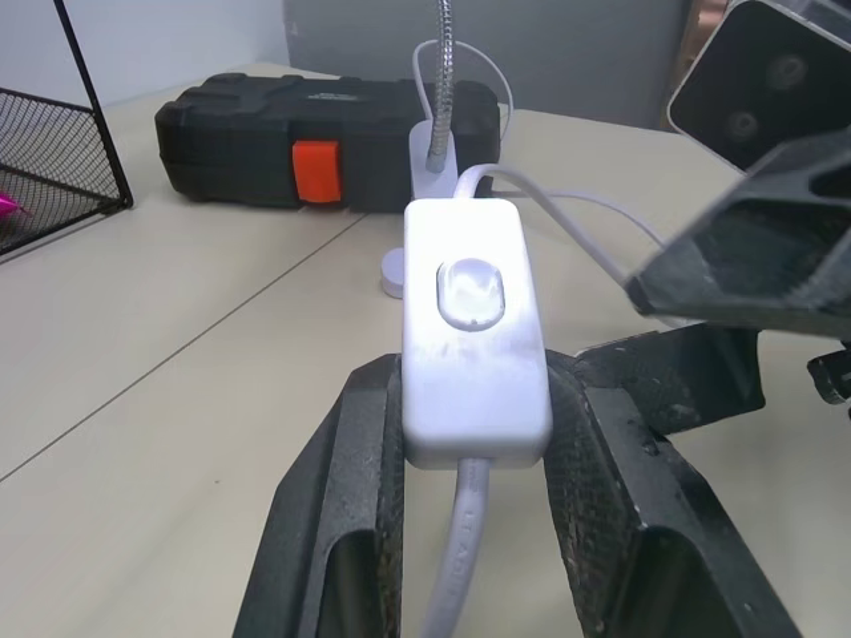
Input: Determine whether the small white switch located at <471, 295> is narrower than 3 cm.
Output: yes
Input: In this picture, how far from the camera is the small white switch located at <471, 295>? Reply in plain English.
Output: The depth is 8.6 cm.
